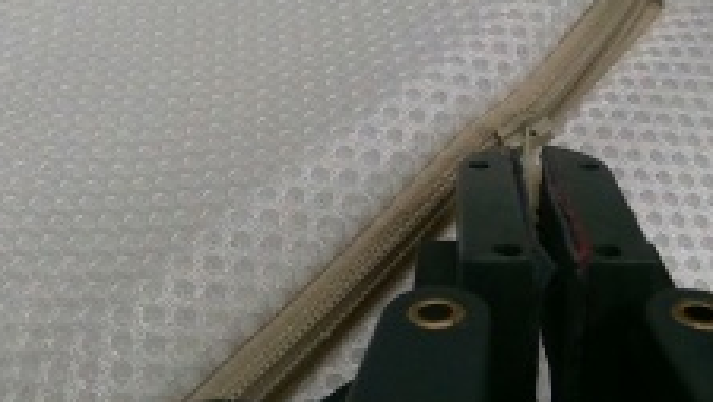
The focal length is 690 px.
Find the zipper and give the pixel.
x=423, y=216

